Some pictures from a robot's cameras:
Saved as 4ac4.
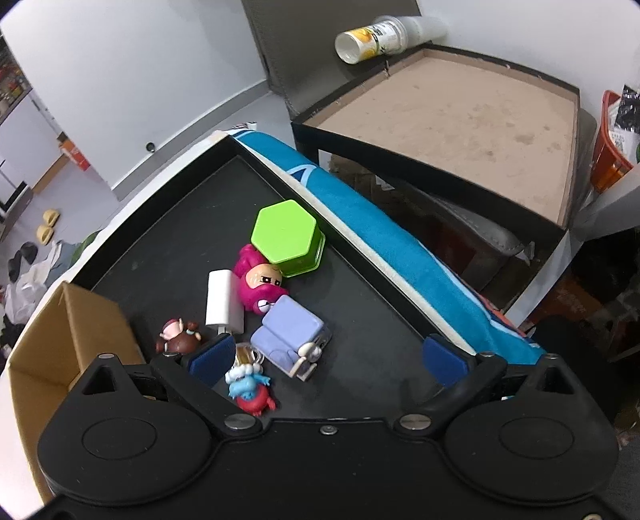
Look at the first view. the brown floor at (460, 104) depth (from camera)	38 centimeters
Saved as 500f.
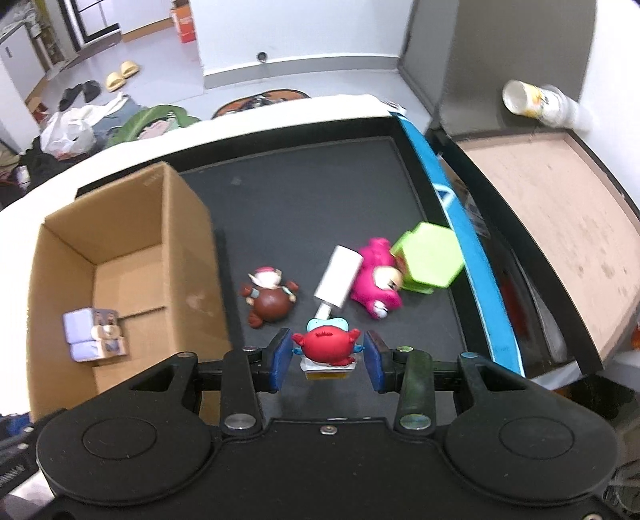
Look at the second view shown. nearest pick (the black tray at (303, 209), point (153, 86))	the black tray at (303, 209)
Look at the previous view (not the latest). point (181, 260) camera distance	30 centimeters
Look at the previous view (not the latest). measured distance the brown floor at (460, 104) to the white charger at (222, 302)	44 centimeters
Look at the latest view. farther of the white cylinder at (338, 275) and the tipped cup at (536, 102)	the tipped cup
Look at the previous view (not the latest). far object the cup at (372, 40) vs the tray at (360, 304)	the cup
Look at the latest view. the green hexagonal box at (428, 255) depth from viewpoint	22 centimeters
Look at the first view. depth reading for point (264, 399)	21 centimeters
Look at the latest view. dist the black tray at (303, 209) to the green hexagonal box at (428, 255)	14 centimeters
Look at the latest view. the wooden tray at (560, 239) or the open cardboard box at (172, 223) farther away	the wooden tray
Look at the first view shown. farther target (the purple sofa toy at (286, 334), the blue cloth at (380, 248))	the blue cloth
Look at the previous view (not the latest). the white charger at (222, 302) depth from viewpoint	23 centimeters
